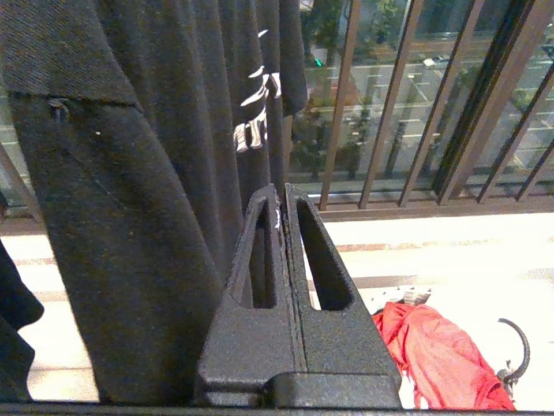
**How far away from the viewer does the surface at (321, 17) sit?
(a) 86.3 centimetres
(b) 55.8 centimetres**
a

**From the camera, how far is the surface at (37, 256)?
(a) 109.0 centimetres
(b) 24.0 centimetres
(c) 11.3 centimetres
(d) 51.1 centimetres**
a

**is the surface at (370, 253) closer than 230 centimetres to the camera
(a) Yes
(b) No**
a

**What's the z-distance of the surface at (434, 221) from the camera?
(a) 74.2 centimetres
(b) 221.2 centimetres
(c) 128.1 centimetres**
c

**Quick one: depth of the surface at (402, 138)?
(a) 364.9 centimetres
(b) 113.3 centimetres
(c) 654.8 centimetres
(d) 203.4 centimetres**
b

